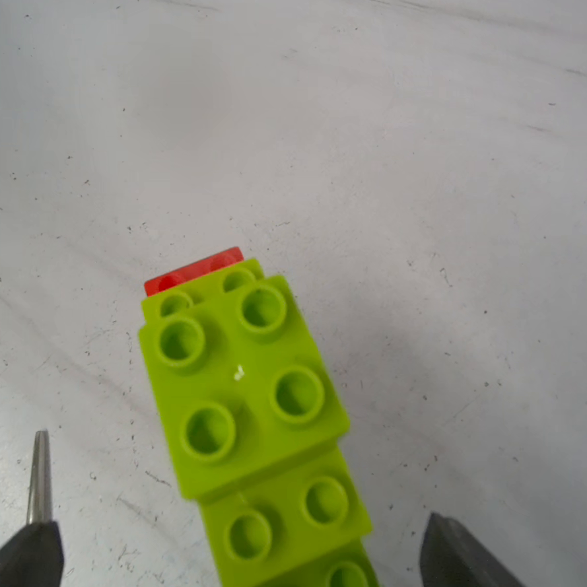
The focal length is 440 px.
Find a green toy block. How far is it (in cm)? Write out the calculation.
Pixel: (296, 514)
Edge pixels: (212, 552), (355, 490)
Apparent size = sqrt((355 - 212)^2 + (552 - 490)^2) = 156 px
Actual size: about 3.0 cm
Distance from the camera = focal length * actual size / apparent size = 440 * 3.0 / 156 = 8.5 cm
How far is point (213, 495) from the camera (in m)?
0.084
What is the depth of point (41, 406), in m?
0.222
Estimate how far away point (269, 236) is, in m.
0.251
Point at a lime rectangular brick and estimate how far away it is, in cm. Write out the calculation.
Pixel: (239, 379)
Edge pixels: (158, 408), (313, 341)
Apparent size = sqrt((313 - 158)^2 + (408 - 341)^2) = 169 px
Actual size: about 3.3 cm
Distance from the camera = focal length * actual size / apparent size = 440 * 3.3 / 169 = 8.6 cm
